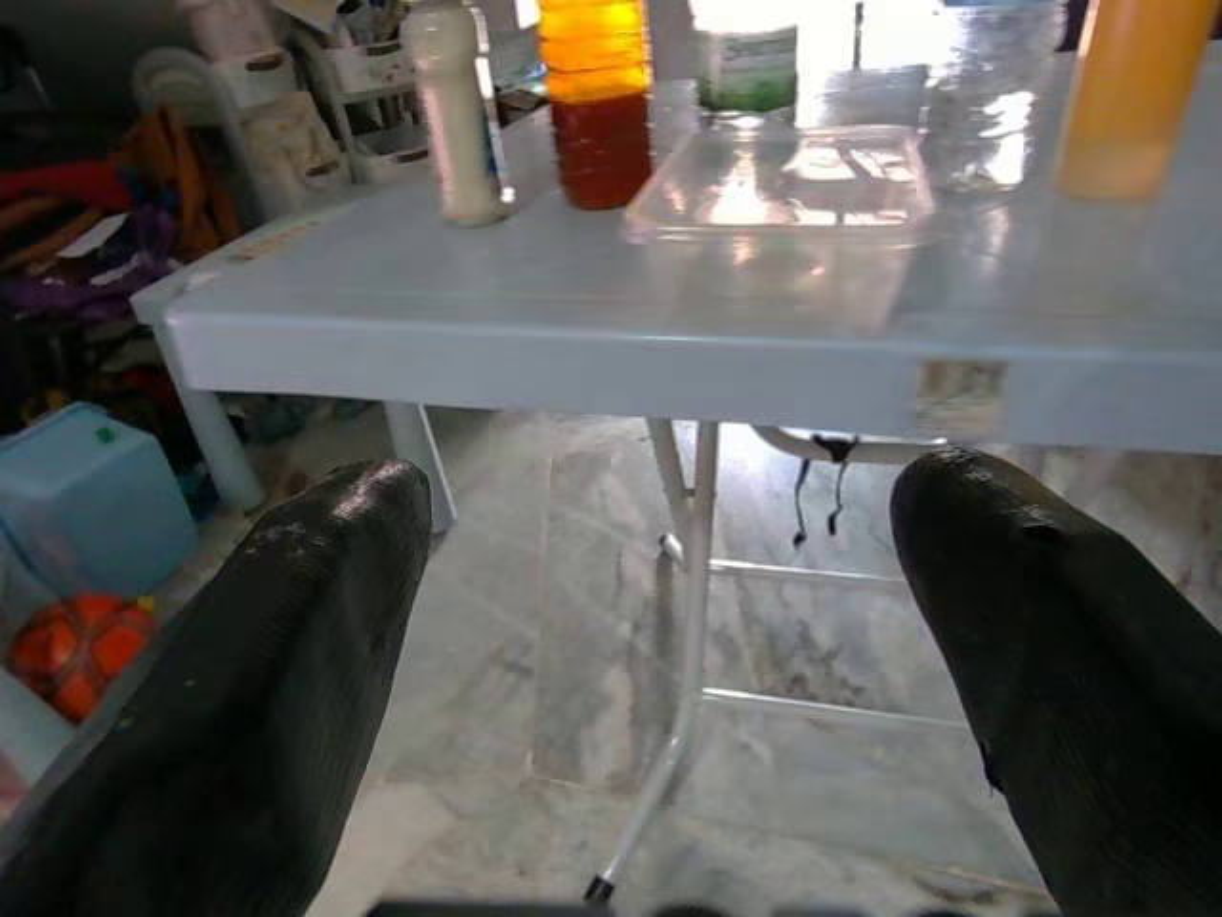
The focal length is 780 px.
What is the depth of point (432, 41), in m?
0.437
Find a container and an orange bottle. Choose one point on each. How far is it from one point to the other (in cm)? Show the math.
Container: pixel (1142, 46), depth ≈ 39.3 cm
Orange bottle: pixel (596, 52), depth ≈ 45.0 cm
Gap across the image ≈ 28.1 cm
Depth gap = 45.0 − 39.3 = 5.7 cm
Total distance = √(gap across the image² + depth gap²) = √(28.1² + 5.7²) = 28.7 cm
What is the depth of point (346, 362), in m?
0.386
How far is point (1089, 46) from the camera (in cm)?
41.4
